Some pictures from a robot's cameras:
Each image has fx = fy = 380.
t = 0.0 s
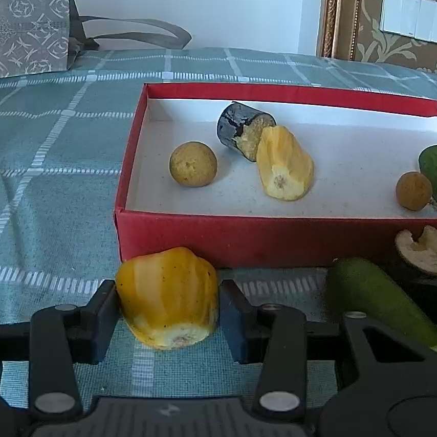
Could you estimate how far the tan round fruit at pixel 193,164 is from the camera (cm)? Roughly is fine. Around 23 centimetres
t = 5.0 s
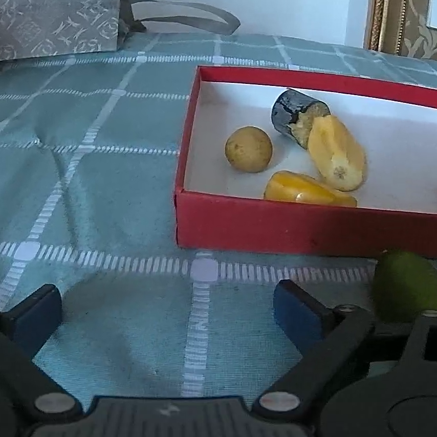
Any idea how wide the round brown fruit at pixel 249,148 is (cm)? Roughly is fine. Around 3 centimetres
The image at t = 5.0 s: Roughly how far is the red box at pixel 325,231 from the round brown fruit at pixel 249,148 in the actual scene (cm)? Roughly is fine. Around 8 centimetres
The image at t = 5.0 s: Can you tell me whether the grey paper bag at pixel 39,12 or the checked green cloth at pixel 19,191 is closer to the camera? The checked green cloth
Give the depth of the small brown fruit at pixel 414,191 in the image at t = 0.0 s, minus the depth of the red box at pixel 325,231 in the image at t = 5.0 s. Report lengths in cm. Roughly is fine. 5 centimetres
